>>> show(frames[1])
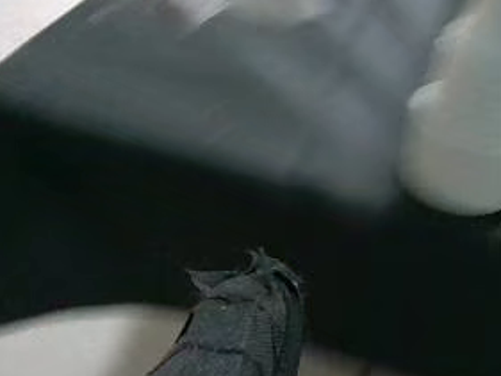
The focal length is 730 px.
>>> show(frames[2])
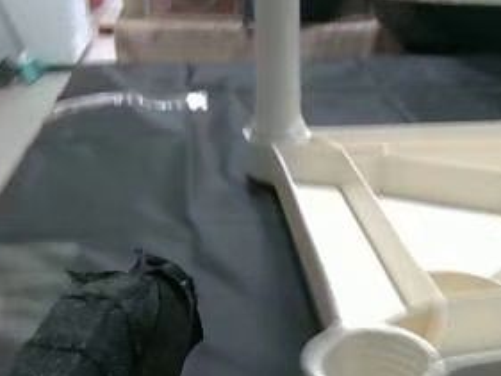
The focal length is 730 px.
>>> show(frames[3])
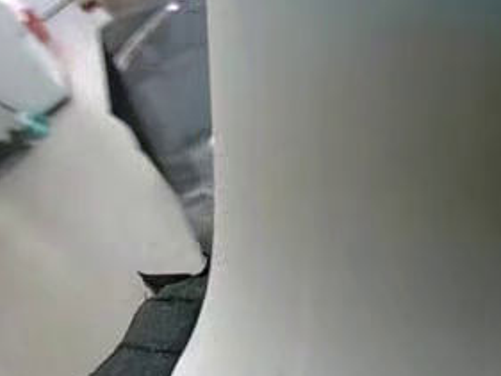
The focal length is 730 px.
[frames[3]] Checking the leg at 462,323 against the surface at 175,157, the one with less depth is the leg at 462,323.
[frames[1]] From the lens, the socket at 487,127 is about 10 in away.
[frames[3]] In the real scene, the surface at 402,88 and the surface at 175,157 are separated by 16 in, point to point.
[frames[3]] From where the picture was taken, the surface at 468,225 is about 2 in away.
